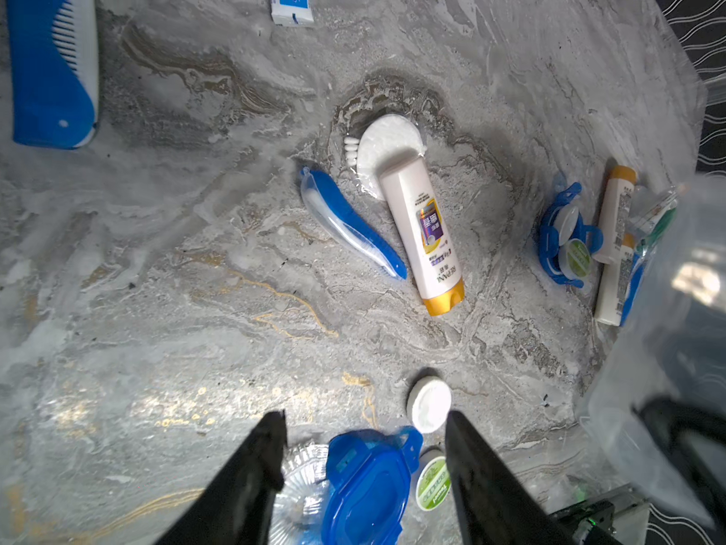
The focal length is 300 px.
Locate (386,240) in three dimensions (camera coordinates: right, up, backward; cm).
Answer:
(1.9, 2.5, -24.4)

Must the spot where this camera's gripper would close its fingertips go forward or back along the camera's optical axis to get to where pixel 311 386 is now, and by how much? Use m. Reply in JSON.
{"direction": "forward", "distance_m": 0.126}

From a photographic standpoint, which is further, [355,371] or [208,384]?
[355,371]

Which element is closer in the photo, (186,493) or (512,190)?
(186,493)

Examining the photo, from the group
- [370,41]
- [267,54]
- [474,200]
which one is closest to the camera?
[267,54]

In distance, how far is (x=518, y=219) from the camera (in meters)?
0.323

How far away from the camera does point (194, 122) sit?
169 millimetres

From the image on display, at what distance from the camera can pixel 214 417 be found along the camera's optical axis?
0.632ft

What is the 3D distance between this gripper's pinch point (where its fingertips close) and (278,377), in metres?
0.129

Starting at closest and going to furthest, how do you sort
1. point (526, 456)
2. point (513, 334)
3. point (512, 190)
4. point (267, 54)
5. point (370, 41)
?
point (267, 54) → point (370, 41) → point (512, 190) → point (513, 334) → point (526, 456)

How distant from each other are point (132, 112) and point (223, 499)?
0.176 meters

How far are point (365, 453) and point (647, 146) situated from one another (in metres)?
0.596

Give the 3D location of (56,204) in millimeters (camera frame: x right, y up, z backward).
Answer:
(-147, 31, -145)

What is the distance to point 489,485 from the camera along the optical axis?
0.219 ft

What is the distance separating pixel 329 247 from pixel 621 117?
47.8 centimetres

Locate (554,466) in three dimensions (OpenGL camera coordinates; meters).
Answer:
(0.254, -0.239, -0.411)

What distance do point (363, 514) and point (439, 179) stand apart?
0.857ft

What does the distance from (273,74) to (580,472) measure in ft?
1.956

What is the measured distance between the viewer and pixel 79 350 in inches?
6.15

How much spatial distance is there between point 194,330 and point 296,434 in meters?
0.101

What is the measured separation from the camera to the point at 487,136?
287mm

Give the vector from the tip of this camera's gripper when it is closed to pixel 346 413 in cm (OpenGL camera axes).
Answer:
(-1.4, -5.6, -14.4)

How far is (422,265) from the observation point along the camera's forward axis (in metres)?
0.239

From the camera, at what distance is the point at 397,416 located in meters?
0.268

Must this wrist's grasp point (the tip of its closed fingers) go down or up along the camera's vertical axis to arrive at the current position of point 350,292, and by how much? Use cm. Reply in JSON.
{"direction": "up", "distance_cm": 3.2}

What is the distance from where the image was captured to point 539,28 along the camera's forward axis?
310mm

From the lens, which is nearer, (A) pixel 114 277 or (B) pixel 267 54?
(A) pixel 114 277
